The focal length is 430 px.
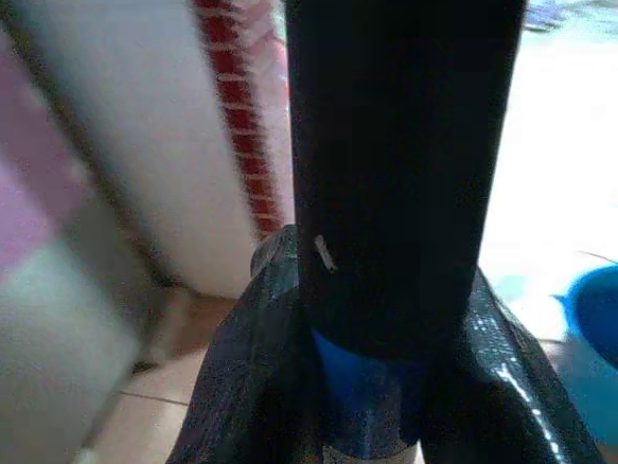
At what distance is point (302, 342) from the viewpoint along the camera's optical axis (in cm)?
6.1

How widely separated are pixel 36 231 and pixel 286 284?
0.784 meters

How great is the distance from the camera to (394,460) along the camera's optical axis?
0.075 m

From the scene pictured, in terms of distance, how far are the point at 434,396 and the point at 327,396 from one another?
16 mm

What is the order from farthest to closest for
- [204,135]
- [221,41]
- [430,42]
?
[204,135], [221,41], [430,42]

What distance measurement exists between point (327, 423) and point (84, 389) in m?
0.928

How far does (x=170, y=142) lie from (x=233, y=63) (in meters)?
0.242

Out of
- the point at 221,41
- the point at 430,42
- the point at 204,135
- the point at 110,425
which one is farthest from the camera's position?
the point at 110,425

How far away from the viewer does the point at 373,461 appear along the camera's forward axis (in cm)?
7.4

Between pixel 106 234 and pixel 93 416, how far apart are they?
35.9 cm

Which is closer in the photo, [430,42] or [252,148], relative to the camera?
[430,42]

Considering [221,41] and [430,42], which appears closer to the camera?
[430,42]

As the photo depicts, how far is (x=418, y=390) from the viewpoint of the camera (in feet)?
0.212

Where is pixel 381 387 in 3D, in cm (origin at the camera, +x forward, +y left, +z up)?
(6.3, -1.0, -2.2)

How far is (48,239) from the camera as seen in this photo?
74.6 centimetres

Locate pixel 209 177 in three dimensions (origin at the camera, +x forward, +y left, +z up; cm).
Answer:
(86.7, 19.9, 10.9)

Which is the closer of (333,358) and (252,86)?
(333,358)

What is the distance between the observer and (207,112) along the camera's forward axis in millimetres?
757

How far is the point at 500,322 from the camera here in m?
0.063

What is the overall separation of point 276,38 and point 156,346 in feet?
2.373

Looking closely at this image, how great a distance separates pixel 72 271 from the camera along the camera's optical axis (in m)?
0.806

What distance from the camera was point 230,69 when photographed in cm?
68.1

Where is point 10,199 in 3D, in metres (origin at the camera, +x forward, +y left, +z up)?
(0.667, 0.454, 0.050)
